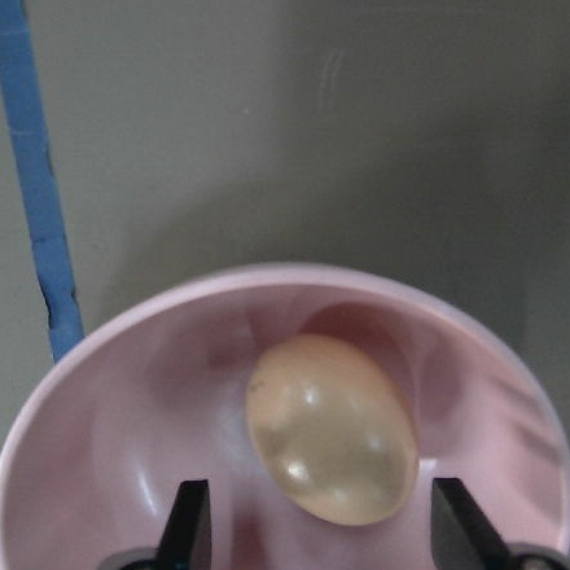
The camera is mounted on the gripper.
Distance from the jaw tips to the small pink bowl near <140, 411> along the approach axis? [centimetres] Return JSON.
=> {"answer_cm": 1.0}
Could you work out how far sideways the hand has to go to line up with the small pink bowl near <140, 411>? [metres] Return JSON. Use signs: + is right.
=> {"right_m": -0.049}
